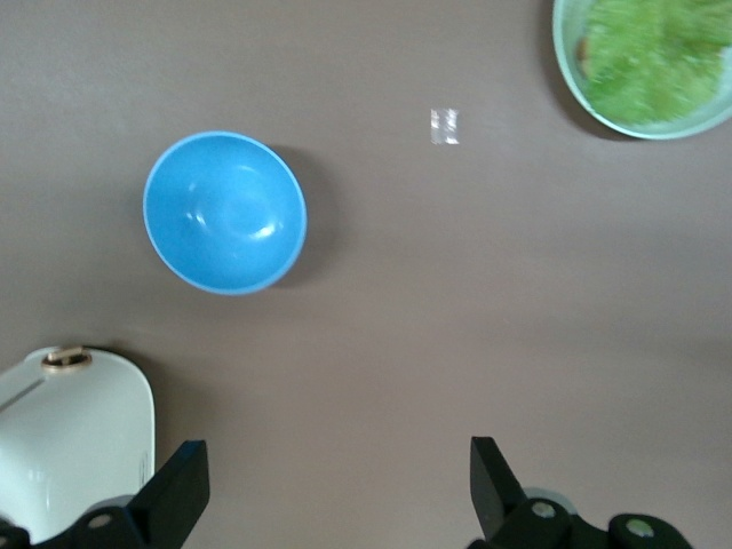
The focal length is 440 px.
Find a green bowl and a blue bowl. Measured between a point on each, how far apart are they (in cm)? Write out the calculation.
Green bowl: pixel (567, 17), depth ≈ 36.4 cm
Blue bowl: pixel (224, 212), depth ≈ 41.2 cm
Gap in the image plane ≈ 33.7 cm
Depth gap = 41.2 - 36.4 = 4.8 cm
Straight-line distance = sqrt(gap in the image plane^2 + depth gap^2) = sqrt(33.7^2 + 4.8^2) = 34.0 cm
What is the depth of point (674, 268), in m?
0.44
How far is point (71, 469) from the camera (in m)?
0.34
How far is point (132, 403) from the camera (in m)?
0.42
